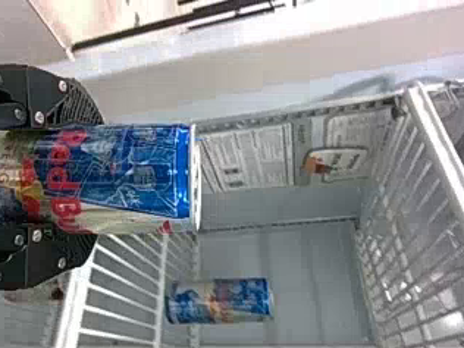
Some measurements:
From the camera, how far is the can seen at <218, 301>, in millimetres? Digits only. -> 385
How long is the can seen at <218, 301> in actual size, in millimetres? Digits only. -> 130
